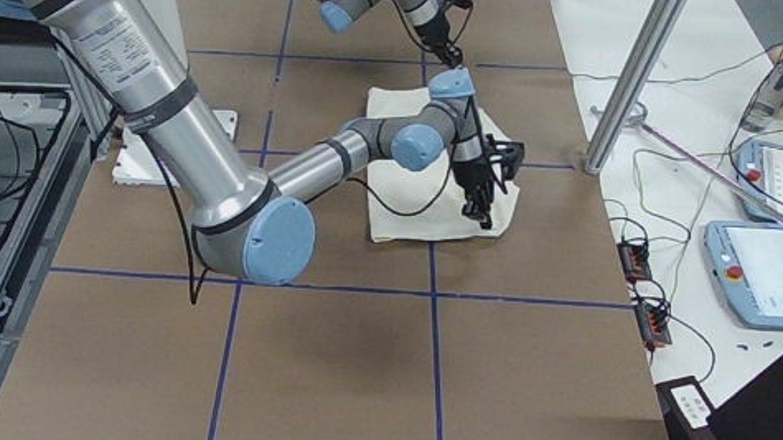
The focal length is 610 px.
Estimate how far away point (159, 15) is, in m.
1.16
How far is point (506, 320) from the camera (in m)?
1.21
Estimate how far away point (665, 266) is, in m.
1.42
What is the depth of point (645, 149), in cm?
165.2
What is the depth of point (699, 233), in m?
1.48
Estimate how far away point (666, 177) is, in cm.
160.0
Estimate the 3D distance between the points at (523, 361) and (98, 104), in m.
1.08
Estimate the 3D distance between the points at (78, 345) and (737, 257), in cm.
145.2
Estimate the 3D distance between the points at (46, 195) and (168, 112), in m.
2.06
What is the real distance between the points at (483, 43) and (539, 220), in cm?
70.3
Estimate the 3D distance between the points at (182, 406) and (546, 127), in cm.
113.6
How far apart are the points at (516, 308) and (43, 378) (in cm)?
92.1
